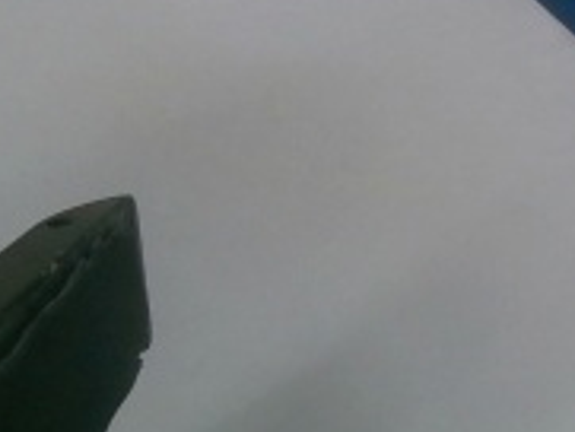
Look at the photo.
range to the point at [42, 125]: 18.5 centimeters.
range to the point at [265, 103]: 19.3 centimeters.
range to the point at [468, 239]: 16.9 centimeters.
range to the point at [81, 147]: 18.2 centimeters.
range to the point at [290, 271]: 16.2 centimeters.
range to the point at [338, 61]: 20.4 centimeters.
